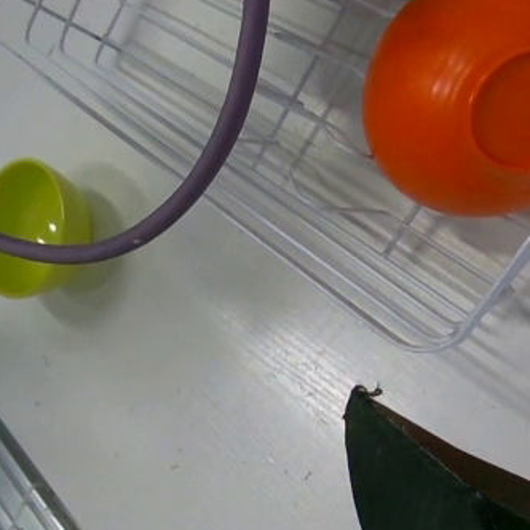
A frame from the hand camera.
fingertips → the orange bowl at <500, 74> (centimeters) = 19
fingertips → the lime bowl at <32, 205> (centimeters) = 43
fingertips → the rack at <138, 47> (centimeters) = 43
